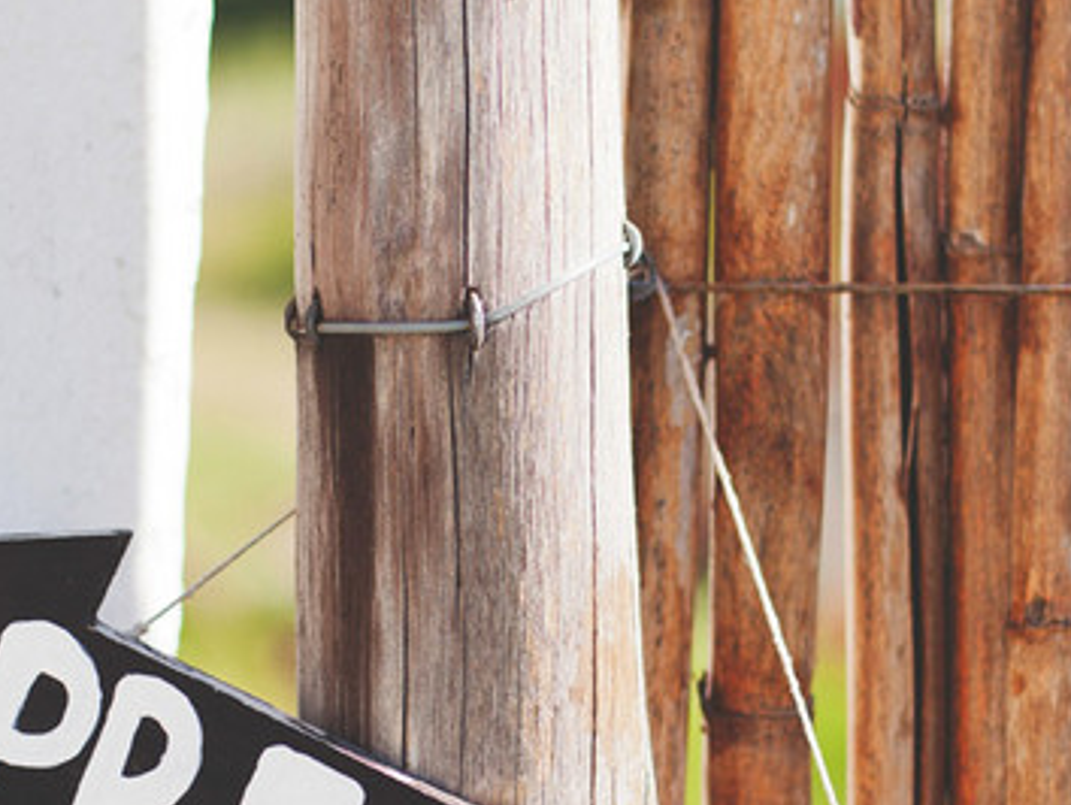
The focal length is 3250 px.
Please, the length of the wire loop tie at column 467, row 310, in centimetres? 9.6
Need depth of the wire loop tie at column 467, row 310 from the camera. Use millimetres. 870
